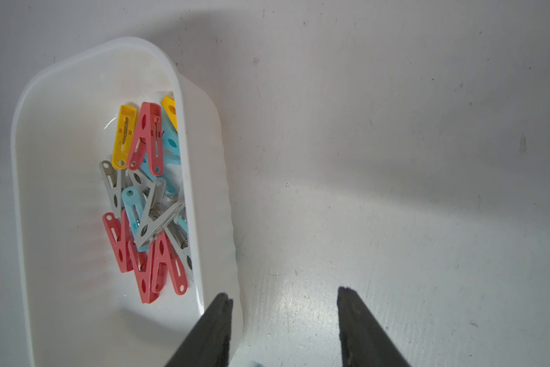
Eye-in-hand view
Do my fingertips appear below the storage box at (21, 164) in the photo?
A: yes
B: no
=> A
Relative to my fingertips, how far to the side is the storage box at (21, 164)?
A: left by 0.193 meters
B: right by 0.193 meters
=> A
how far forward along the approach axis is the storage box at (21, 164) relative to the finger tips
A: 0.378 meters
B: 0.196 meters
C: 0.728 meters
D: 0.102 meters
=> D
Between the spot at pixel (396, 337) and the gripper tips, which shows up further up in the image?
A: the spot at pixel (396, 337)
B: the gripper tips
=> B
